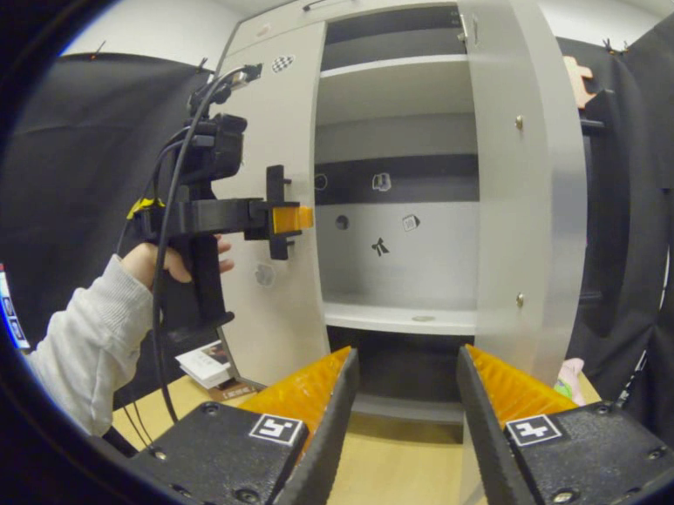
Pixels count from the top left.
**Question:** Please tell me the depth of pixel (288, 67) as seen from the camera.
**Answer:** ~15.0 in

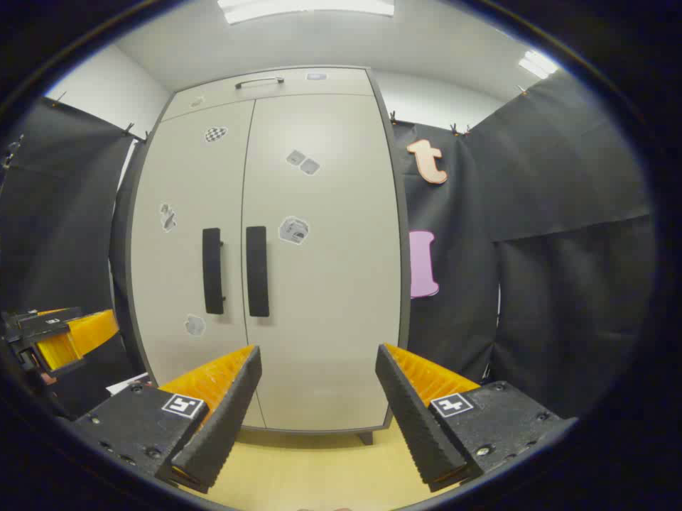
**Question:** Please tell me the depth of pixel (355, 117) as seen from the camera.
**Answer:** ~14.5 in

